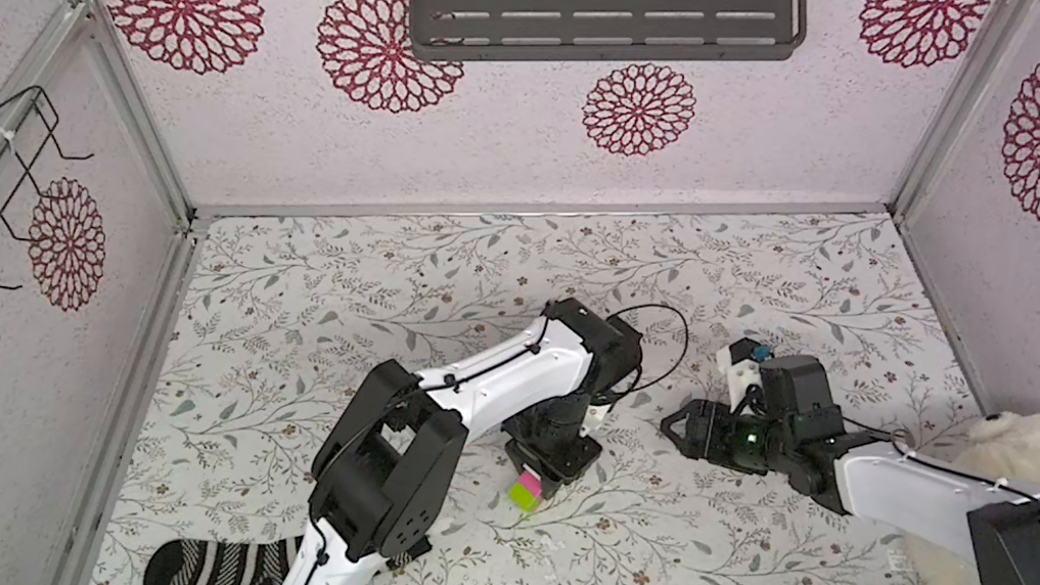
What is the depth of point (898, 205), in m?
1.261
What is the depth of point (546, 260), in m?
1.179
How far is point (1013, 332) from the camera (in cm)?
102.4
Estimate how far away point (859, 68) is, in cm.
108.6
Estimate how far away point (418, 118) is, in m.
1.153
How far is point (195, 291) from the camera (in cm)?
114.3
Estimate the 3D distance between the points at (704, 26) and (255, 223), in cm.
74.5
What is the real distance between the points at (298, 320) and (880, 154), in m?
0.935
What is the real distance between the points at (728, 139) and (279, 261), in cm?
72.7
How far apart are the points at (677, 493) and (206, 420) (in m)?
0.615
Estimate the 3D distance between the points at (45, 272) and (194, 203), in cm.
36.0
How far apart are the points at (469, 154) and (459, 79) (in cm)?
13.6
